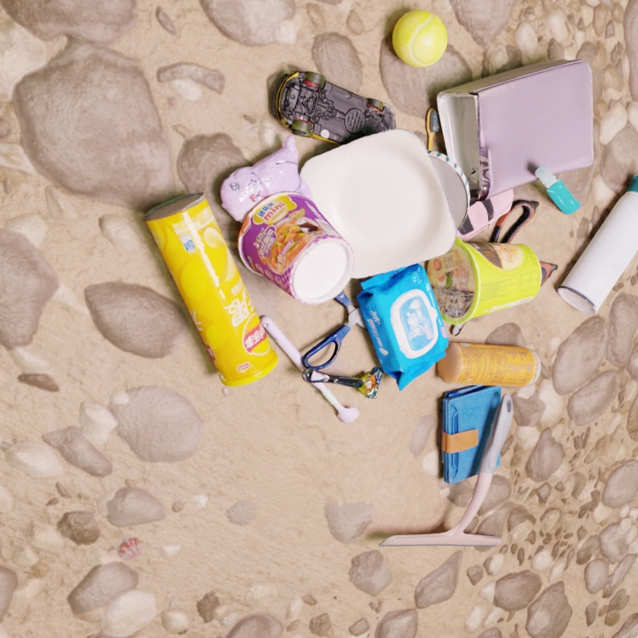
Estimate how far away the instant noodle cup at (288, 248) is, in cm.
92.0
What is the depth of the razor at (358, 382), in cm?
102.8
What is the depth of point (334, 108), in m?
0.93
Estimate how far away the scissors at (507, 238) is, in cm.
113.9
